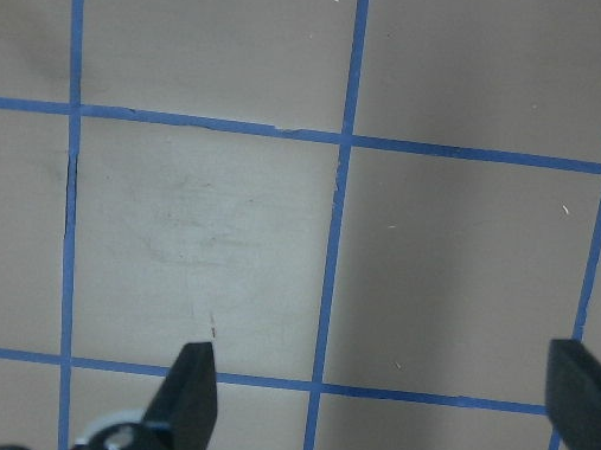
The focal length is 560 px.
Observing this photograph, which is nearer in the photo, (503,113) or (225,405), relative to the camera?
(503,113)

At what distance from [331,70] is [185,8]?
13.3 centimetres

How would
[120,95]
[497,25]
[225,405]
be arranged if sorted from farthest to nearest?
[225,405]
[120,95]
[497,25]

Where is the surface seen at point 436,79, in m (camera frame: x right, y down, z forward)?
(0.118, -0.126, 0.472)

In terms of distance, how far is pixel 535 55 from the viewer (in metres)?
0.463

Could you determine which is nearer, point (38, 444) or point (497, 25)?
point (497, 25)

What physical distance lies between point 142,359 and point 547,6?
0.483 meters

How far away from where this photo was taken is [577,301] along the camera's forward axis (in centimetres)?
50.2

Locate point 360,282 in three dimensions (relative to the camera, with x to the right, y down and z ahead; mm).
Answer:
(56, 53, 511)

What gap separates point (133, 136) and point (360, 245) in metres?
0.224

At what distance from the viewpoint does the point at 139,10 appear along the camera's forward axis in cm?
47.8

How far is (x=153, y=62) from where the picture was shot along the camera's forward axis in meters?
0.486

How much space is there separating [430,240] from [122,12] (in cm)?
33.3

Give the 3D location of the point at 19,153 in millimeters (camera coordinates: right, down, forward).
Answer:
(-248, -64, 509)

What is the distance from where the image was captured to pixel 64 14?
0.483 m

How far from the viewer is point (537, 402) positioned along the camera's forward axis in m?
0.523

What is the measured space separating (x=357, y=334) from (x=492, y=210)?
0.558ft

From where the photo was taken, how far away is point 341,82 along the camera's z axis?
1.569 feet

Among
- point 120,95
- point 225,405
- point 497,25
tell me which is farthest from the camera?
point 225,405

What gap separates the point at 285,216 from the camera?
504mm

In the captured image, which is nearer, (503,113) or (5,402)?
(503,113)

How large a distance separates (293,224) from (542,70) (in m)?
0.256

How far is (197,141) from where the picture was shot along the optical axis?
0.496 metres
